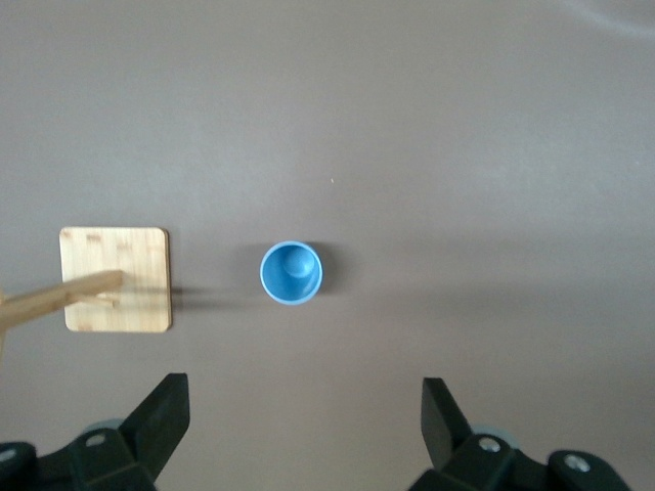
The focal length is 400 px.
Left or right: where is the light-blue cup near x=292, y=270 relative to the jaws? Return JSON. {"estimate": "left"}
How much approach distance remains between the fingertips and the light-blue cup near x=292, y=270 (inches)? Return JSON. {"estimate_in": 17.2}
